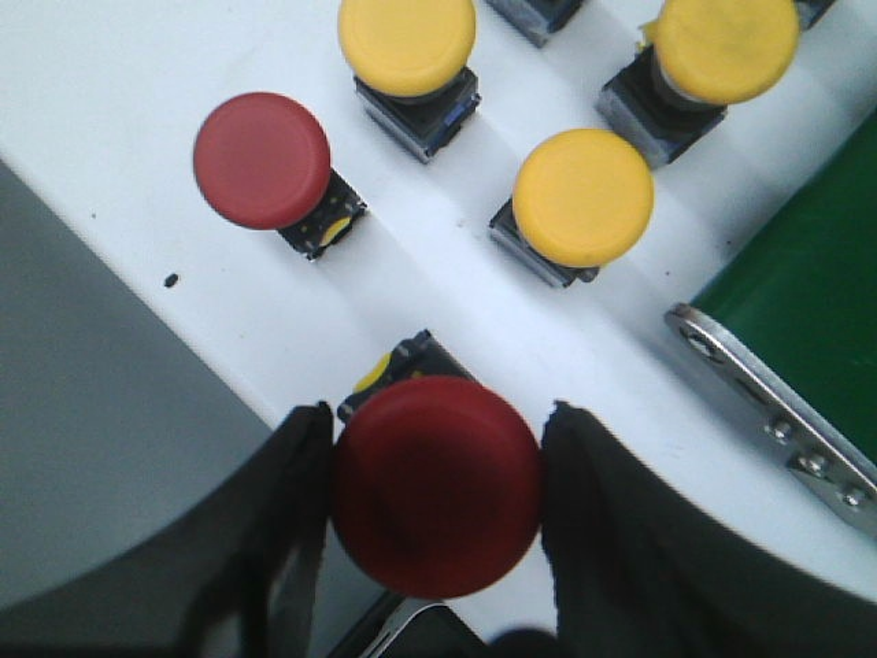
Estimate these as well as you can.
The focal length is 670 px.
Q1. If a scanner swept across the photo starting from its left edge, which would it reach first, the round red mushroom-capped button at pixel column 263, row 167 or the yellow-capped button at pixel column 406, row 48?
A1. the round red mushroom-capped button

Q2. Sweeping your gaze down the frame from its upper edge, which would you notice first, the yellow-capped button at pixel column 406, row 48 or the round red mushroom-capped button at pixel column 263, row 167?
A2. the yellow-capped button

Q3. Hooking the round red mushroom-capped button at pixel column 263, row 167 and towing it rightward across the picture would take it which way, toward the centre or away from the centre?
A3. toward the centre

